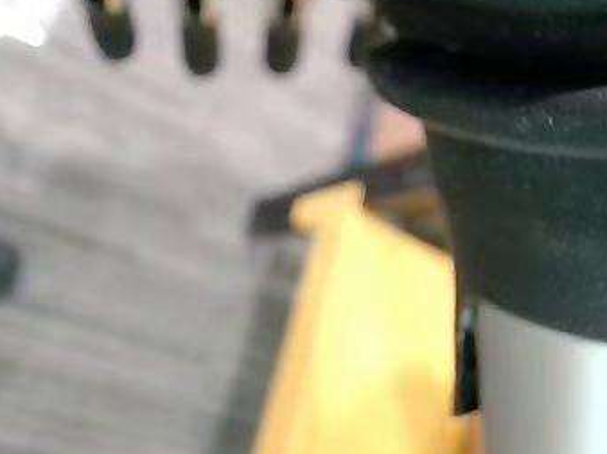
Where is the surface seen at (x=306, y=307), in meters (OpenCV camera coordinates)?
(0.002, 0.065, 0.454)

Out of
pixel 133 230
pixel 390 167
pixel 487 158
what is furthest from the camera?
pixel 133 230

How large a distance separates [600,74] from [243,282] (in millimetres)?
564

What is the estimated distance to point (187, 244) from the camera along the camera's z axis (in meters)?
0.57

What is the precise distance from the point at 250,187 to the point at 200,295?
0.451ft

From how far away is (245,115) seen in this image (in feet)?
2.07

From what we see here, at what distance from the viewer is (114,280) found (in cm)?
52.6

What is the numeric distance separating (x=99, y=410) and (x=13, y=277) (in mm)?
151

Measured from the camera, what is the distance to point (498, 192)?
2.60 inches

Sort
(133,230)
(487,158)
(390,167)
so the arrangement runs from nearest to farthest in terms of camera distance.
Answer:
1. (487,158)
2. (390,167)
3. (133,230)

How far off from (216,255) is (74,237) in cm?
15.6

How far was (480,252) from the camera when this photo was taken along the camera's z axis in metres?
0.07

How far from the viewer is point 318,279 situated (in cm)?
45.4

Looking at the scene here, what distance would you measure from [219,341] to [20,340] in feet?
0.66

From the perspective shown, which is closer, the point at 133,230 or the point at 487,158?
the point at 487,158

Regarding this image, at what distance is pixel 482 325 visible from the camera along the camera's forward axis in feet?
0.24

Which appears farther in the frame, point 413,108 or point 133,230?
point 133,230

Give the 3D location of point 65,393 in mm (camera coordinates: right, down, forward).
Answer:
(-220, 156, 491)

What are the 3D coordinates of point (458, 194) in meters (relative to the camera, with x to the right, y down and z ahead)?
(0.019, -0.004, 0.072)

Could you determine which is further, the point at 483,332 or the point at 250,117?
the point at 250,117

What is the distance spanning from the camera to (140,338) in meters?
0.54

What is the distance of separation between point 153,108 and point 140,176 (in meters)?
0.08

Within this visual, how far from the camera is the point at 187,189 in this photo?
58.1 cm
